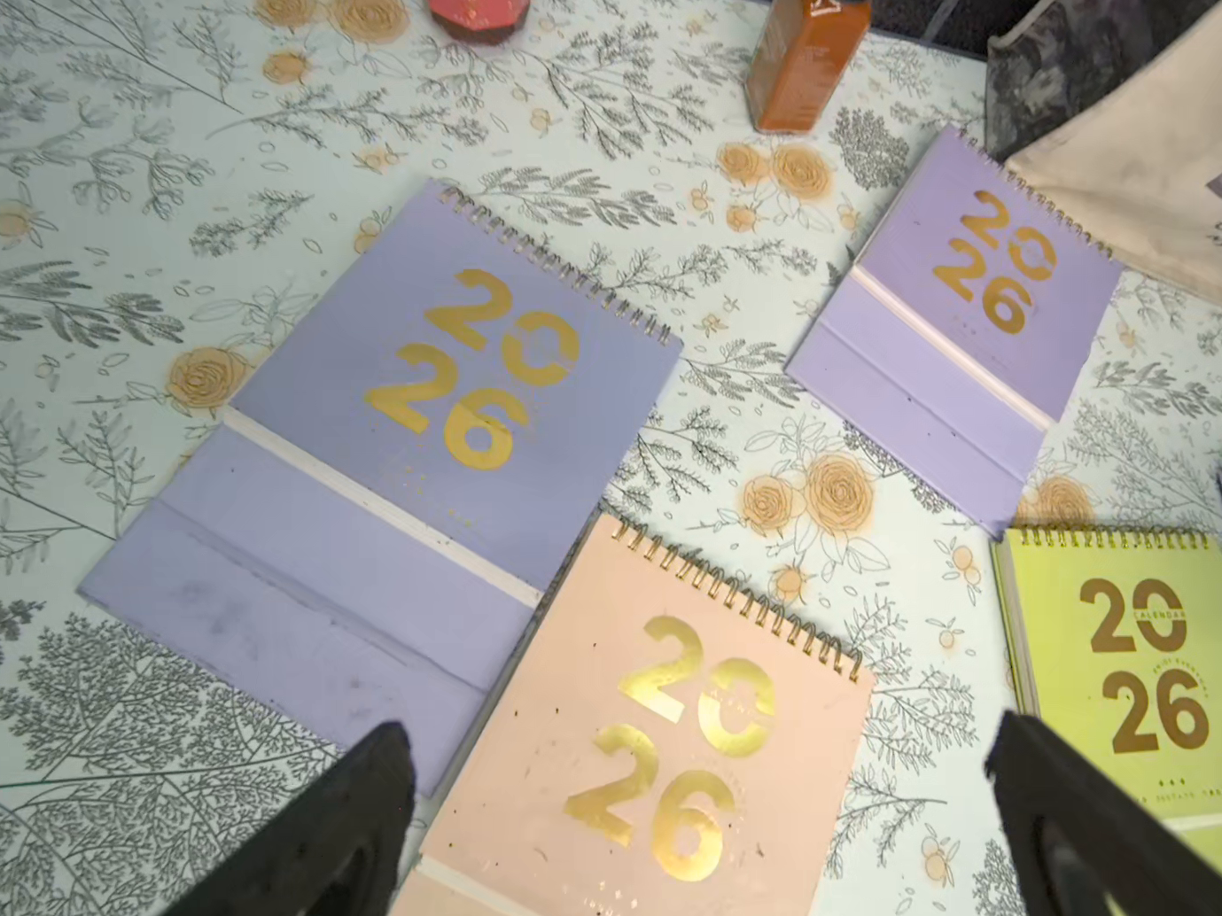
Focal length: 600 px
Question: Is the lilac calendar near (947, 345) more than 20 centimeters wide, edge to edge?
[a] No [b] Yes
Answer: a

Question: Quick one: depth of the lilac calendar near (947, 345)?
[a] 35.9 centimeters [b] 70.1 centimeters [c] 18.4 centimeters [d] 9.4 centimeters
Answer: a

